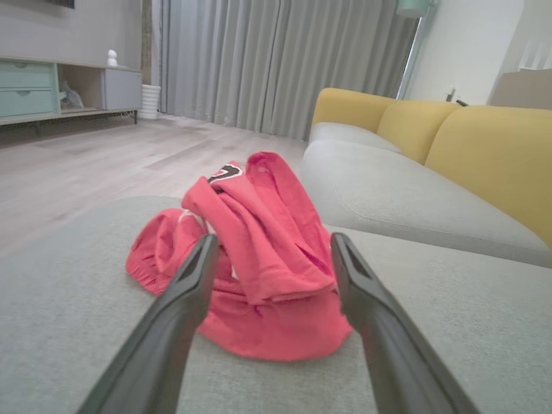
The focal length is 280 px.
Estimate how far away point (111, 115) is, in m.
2.836
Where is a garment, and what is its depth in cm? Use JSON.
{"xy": [256, 253], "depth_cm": 20.4}
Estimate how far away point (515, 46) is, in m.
1.471
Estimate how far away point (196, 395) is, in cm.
17.6
